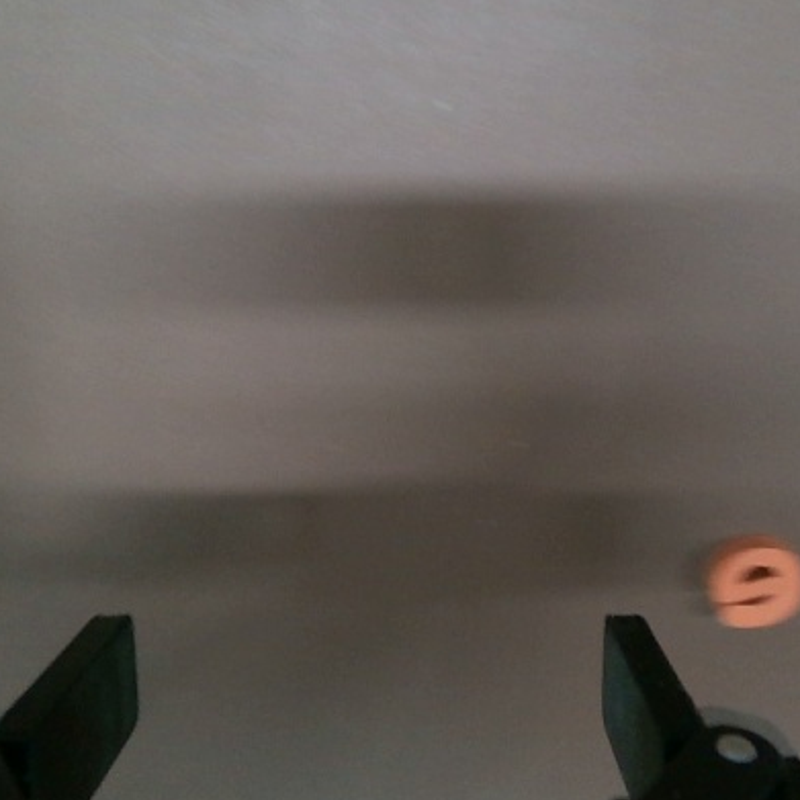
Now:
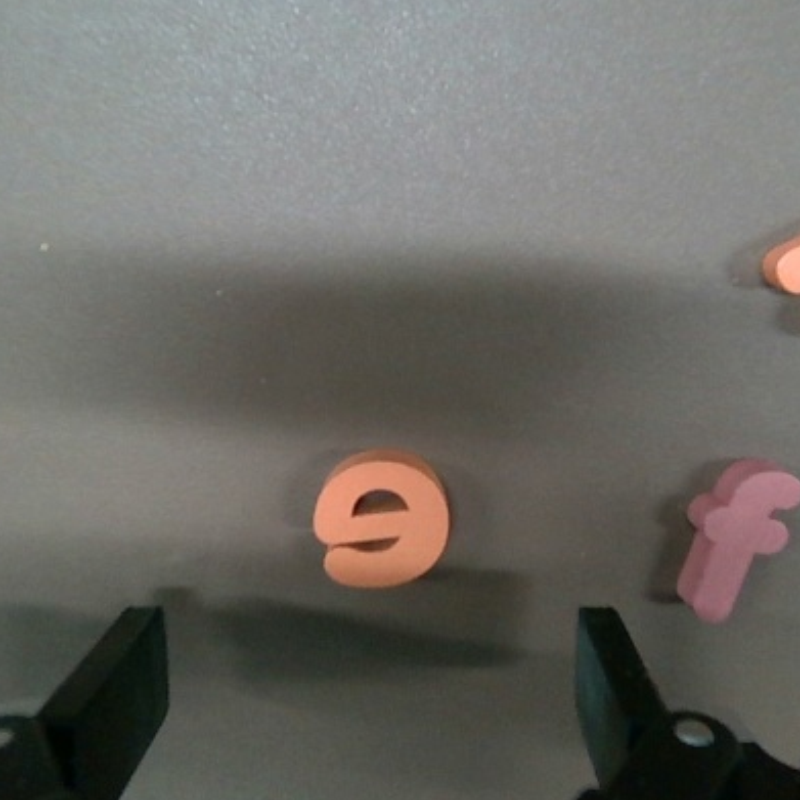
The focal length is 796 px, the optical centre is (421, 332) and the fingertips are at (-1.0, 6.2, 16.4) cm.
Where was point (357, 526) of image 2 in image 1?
[743, 590]
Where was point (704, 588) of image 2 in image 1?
out of view
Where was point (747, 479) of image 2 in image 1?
out of view
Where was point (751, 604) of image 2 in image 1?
out of view
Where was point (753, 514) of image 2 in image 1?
out of view
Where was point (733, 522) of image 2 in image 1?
out of view
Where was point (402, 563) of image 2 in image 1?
[776, 611]
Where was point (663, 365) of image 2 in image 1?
out of view
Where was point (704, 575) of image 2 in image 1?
out of view
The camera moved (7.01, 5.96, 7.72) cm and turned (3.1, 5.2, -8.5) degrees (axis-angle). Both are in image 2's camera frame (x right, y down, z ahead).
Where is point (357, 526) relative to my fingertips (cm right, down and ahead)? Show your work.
In image 1: (743, 590)
Lens distortion: small
With the camera's turn undone = (743, 590) rotated by (-3.1, -5.2, 8.5) degrees = (624, 669)
Parallax in x = 624 - 357 = 267 px
Pixels from centre = 624 - 421 = 203 px
Depth = (focal length × move right - pixels from centre × move ahead) / parallax = (796 × 7.01 - 203 × 7.72) / 267 = (5579.96 - 1567.16) / 267 = 4012.8 / 267 = 15.0 cm
Right of the camera = (x - centre x) × depth / focal length = (357 - 421) × 15.0 / 796 = -1.2 cm
Down from the camera = (y - centre y) × depth / focal length = (526 - 332) × 15.0 / 796 = 3.7 cm
Offset = (right, down, depth) - fingertips = (-1.2, 3.7, 15.0) - (-1.0, 6.2, 16.4) = (-0.2, -2.5, -1.4) cm
Would closing now pinch that exact spot? no
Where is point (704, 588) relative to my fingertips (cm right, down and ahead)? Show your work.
In image 1: out of view, so can't triangulate
Depth ≈ 15.4 cm
Right of the camera = (x - centre x) × depth / focal length = (704 - 421) × 15.4 / 796 = 5.5 cm
Down from the camera = (y - centre y) × depth / focal length = (588 - 332) × 15.4 / 796 = 5.0 cm
Offset = (right, down, depth) - fingertips = (5.5, 5.0, 15.4) - (-1.0, 6.2, 16.4) = (6.5, -1.2, -1.0) cm
Would closing now pinch that exact spot? no
